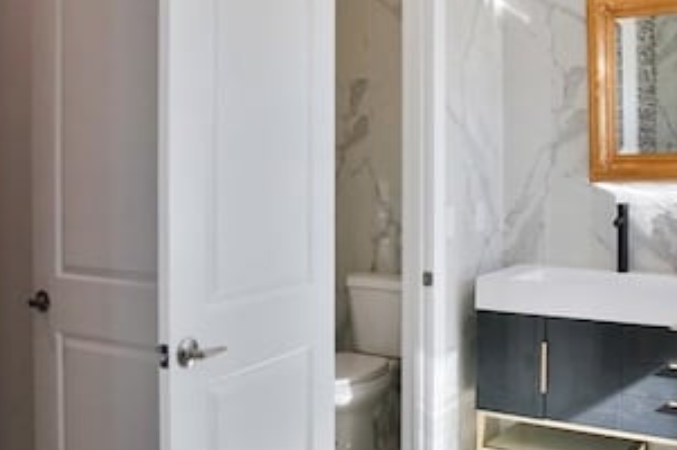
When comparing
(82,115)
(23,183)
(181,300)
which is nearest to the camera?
(181,300)

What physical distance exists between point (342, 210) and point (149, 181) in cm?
178

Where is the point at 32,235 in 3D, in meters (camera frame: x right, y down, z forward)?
(-1.01, 0.03, 2.88)

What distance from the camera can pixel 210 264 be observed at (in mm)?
2073

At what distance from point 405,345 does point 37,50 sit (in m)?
1.70

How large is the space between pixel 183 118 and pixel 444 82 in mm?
1488

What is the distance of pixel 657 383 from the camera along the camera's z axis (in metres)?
2.92

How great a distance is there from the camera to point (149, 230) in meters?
2.41

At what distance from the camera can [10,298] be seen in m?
3.15

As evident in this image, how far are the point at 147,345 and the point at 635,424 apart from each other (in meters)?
1.73

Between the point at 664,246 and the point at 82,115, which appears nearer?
the point at 82,115

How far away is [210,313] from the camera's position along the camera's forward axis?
2.08 m

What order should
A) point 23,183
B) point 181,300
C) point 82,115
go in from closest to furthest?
point 181,300, point 82,115, point 23,183

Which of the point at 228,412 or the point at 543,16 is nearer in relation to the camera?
the point at 228,412

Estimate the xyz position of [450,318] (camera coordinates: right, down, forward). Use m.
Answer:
(0.45, 0.37, 3.33)

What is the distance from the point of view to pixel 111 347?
2564mm

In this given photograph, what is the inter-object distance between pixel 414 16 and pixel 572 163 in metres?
0.98

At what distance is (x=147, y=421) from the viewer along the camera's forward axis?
2.51 metres

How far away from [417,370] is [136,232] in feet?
4.36

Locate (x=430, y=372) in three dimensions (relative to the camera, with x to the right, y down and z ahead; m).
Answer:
(0.36, 0.57, 3.27)

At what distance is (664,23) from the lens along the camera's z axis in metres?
3.27

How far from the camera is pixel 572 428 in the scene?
315 centimetres

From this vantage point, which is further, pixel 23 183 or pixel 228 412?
pixel 23 183
